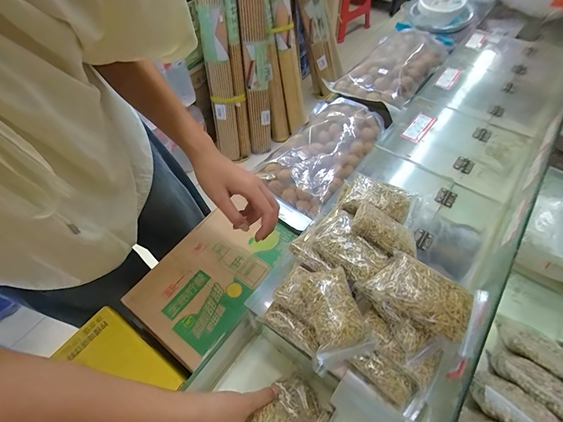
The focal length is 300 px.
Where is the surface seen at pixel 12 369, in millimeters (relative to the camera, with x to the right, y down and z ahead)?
(-229, 135, 259)

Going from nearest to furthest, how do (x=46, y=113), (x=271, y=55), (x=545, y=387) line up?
(x=46, y=113)
(x=545, y=387)
(x=271, y=55)

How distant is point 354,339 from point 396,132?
1.599 ft

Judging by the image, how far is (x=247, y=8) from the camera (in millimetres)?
1201

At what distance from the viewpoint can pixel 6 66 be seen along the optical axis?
0.20 meters

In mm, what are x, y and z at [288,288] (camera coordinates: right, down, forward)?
(9, 100, 391)

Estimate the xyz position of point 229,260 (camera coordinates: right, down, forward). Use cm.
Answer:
(-9.5, 9.2, 56.0)

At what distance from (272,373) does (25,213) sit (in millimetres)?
395

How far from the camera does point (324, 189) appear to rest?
585 mm

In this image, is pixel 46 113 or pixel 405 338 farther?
pixel 405 338

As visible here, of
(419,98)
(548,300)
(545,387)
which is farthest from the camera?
(419,98)

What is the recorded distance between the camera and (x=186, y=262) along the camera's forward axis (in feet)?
1.84

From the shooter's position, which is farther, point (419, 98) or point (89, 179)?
point (419, 98)

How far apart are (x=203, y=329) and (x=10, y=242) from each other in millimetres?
290

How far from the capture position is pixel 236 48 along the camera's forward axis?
1.27 m

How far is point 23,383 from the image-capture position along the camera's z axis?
0.26m

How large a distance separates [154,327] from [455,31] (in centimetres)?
111.6

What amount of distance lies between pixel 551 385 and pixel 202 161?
445mm

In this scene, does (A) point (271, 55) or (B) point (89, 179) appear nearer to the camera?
(B) point (89, 179)

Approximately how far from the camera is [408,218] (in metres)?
0.45

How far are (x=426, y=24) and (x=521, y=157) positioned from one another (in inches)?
24.37

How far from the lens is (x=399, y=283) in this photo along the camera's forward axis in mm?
335

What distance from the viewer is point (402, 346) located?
33.9 cm
